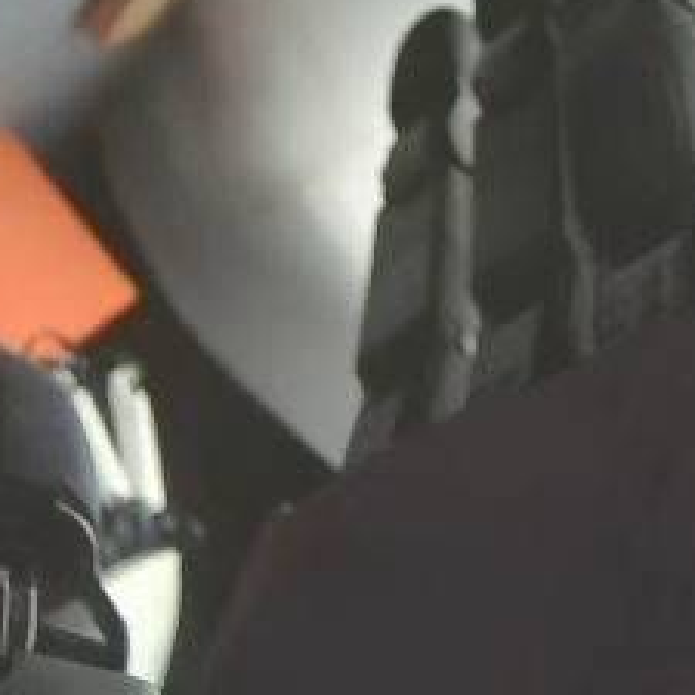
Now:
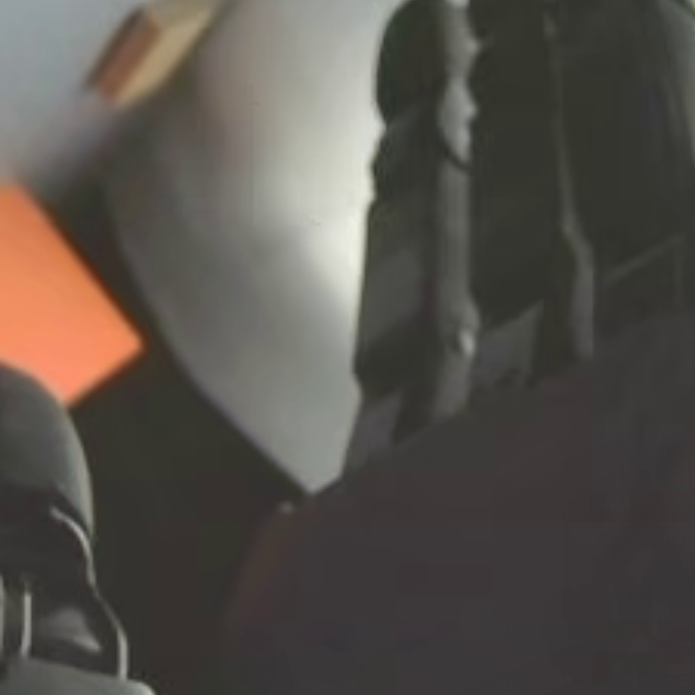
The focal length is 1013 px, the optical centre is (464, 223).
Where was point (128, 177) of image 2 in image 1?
[121, 126]
